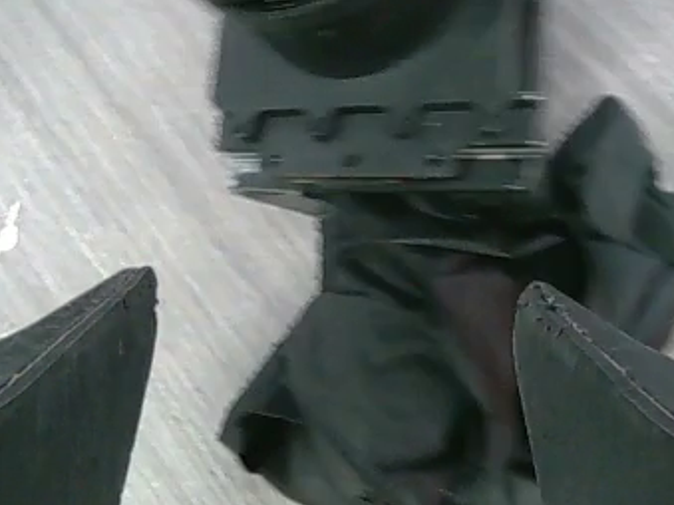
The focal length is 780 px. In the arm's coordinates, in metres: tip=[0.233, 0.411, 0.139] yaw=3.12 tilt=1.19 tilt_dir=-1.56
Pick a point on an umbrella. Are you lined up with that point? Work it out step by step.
Umbrella: at (450, 392)
Spot straight below the gripper: (352, 346)
Error right in the picture ~ 0.026 m
Error up in the picture ~ -0.012 m
Picture right, in the arm's axes = (cos(yaw), sin(yaw)) = (cos(3.12), sin(3.12)) = (-1.000, 0.022)
Picture up, in the arm's axes = (-sin(yaw), cos(yaw)) = (-0.022, -1.000)
Move = error right * picture right + error up * picture up = 0.026 * (-1.000, 0.022) + (-0.012) * (-0.022, -1.000) = (-0.026, 0.013) m
New position = tip + move = (0.233, 0.411) + (-0.026, 0.013) = (0.207, 0.424) m
Length of the move = sqrt((-0.026)**2 + 0.013**2) = 0.029 m
Lined up (within 0.02 m)? 0.029 >= 0.02, so no
